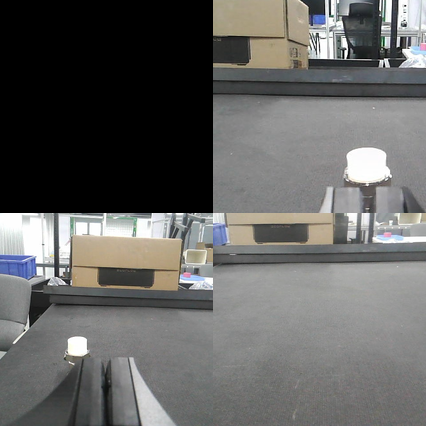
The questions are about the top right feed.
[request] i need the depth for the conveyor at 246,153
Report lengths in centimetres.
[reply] 56.3 centimetres.
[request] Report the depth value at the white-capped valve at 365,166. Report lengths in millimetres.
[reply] 313 millimetres.
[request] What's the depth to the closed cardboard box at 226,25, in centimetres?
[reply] 90.3 centimetres.
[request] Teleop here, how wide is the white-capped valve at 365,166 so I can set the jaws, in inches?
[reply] 1.7 inches.
